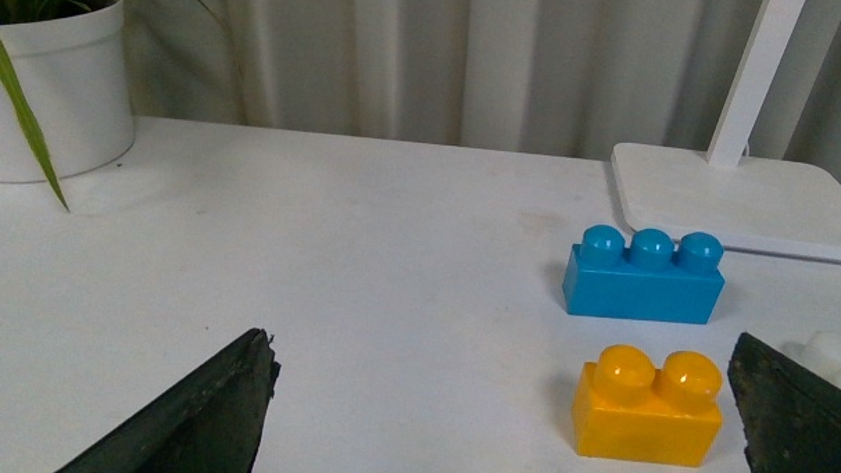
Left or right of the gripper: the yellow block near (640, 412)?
right
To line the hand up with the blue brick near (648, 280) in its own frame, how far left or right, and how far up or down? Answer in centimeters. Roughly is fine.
right 12 centimeters, then down 13 centimeters
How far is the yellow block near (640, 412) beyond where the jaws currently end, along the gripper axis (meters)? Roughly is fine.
approximately 0.11 meters
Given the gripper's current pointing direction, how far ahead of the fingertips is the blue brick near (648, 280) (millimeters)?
approximately 223 millimeters
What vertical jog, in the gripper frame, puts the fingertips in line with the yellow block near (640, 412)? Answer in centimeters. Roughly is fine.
down 13 centimeters
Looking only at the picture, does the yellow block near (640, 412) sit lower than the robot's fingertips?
yes
